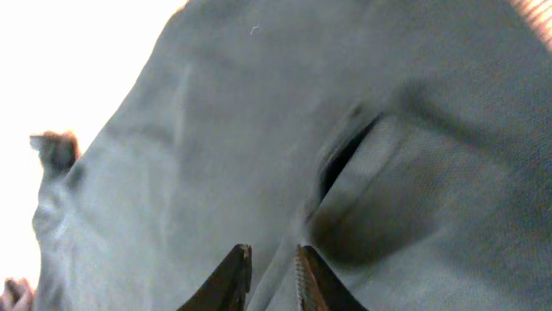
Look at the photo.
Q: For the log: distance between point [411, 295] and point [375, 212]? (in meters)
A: 0.034 m or so.
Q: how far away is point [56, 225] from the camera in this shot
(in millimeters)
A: I'd say 393 mm.
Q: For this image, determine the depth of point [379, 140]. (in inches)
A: I'd estimate 4.4 in.
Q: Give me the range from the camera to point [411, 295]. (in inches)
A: That's 4.3 in.
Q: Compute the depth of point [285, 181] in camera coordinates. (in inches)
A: Approximately 5.6 in.
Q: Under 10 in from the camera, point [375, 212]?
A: Yes.
